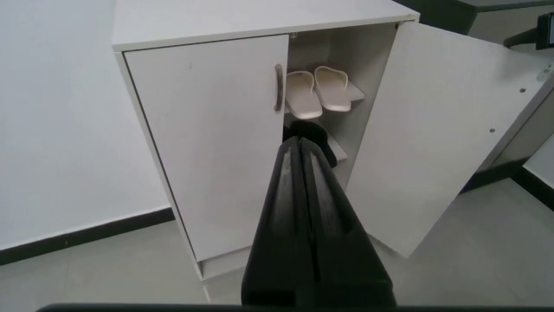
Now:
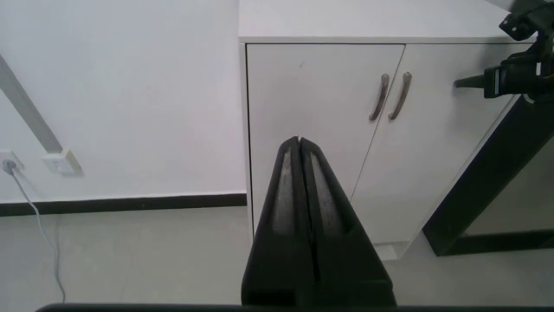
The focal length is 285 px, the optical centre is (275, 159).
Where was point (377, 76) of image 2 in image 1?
[270, 68]
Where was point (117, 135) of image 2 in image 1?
[15, 171]
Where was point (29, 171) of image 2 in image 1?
out of view
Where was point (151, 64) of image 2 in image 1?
[36, 86]
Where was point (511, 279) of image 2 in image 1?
[438, 232]
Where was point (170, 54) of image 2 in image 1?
[57, 72]
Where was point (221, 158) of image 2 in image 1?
[146, 174]
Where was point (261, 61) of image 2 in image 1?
[146, 67]
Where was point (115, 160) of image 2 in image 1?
[20, 200]
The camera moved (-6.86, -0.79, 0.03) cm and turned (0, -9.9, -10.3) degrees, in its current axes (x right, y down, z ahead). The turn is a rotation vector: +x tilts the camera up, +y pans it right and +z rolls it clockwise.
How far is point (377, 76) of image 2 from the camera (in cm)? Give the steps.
Same point in image 1: (270, 68)
Lens distortion: small
Without the rotation = (270, 68) rotated by (0, 9.9, 10.3) degrees = (336, 72)
Shift in x = 336 - 377 = -41 px
Pixels from centre = 336 - 275 = 61 px
Depth = (focal length · move right - pixels from centre · move ahead) / shift = (285 · (-6.86) - 61 · 0.03) / (-41) = (-1955.1 - 1.83) / (-41) = -1956.93 / (-41) = 47.7 cm
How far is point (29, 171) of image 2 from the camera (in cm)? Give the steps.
Same point in image 1: out of view, so can't triangulate
Depth by eye ≈ 93.8 cm
